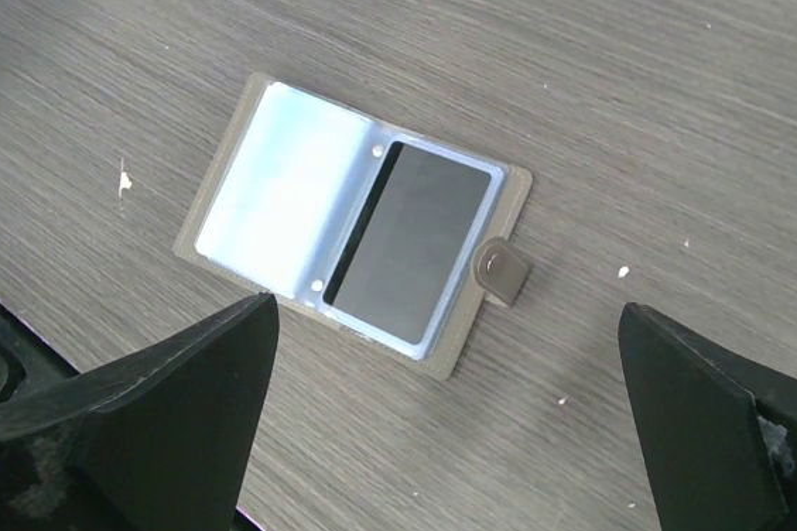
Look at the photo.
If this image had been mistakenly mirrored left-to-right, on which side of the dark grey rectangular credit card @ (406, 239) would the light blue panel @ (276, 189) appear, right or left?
Right
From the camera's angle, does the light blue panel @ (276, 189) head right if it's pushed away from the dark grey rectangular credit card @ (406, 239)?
No
